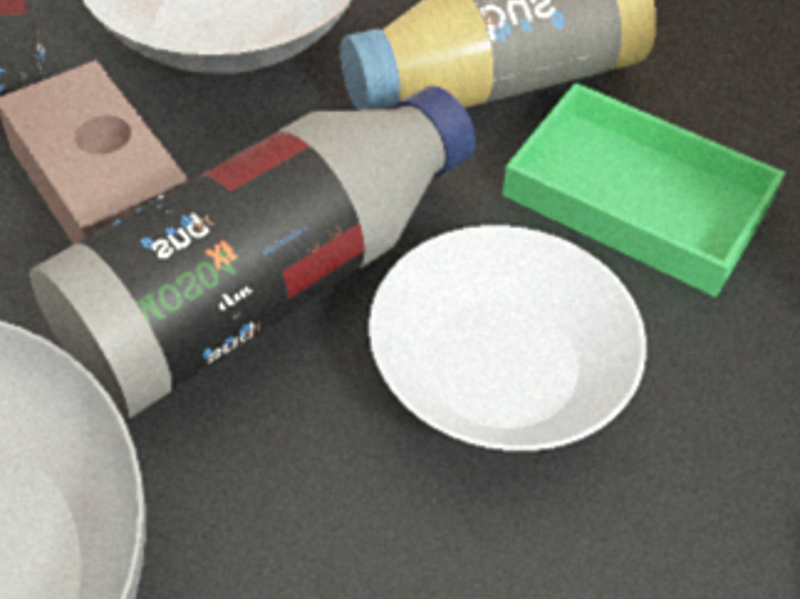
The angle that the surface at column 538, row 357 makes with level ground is 0 degrees.
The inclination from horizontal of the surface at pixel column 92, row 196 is 0 degrees.
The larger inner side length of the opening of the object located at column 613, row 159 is 8 centimetres.
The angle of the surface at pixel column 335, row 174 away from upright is 63 degrees.
